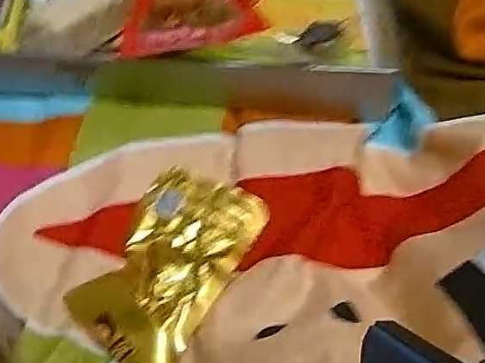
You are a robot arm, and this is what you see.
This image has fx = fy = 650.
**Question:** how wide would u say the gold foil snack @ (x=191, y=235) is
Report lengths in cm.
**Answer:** 5.3

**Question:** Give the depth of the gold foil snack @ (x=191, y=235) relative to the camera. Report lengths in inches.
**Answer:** 12.1

